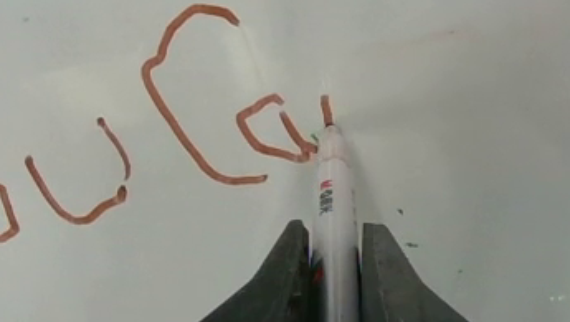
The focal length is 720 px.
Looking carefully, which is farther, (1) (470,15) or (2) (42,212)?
(2) (42,212)

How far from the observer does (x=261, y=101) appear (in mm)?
209

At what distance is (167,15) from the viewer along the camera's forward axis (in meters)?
0.198

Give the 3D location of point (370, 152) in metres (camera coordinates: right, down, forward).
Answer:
(0.026, -0.002, 0.212)

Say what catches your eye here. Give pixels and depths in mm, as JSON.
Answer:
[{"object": "white marker", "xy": [332, 294], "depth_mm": 119}]

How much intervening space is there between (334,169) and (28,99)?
9.4cm

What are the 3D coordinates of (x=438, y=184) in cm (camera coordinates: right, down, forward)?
(4.7, 0.7, 21.6)

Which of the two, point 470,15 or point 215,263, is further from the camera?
point 215,263

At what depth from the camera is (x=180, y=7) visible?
197 mm

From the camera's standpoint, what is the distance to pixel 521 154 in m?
0.209

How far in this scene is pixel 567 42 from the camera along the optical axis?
191 millimetres

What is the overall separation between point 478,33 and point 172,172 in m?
0.100

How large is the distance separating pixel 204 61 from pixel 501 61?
0.274 feet

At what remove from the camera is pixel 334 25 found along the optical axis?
0.195 m

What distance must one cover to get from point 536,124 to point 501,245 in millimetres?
44

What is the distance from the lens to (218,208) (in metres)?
0.228

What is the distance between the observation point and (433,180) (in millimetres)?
215

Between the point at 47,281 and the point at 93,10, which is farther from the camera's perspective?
the point at 47,281
